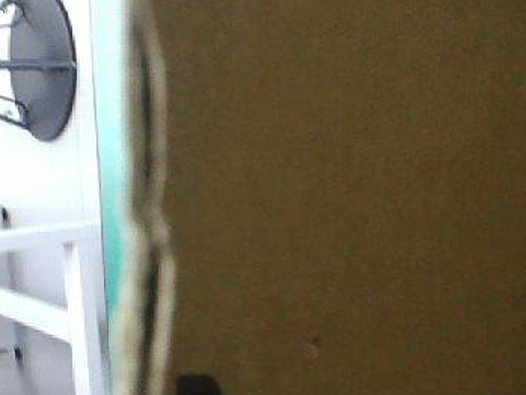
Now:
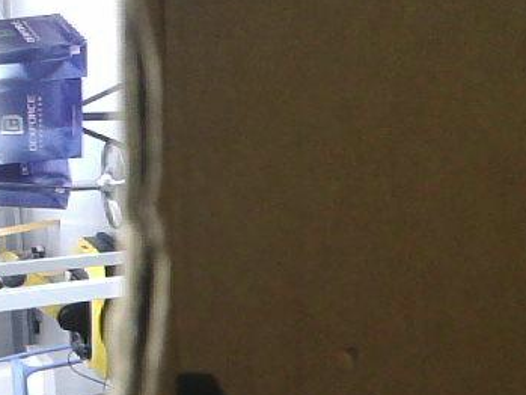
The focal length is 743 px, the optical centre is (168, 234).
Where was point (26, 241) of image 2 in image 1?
out of view
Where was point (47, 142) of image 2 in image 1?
out of view
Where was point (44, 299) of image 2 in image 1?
out of view
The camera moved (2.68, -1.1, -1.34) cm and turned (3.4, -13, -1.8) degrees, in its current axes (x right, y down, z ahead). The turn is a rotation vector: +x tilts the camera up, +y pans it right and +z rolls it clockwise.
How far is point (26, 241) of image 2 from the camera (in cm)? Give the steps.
In image 1: out of view, so can't triangulate
Depth by eye ≈ 415.8 cm
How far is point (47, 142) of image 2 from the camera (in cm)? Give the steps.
In image 1: out of view, so can't triangulate
Depth by eye ≈ 222.7 cm
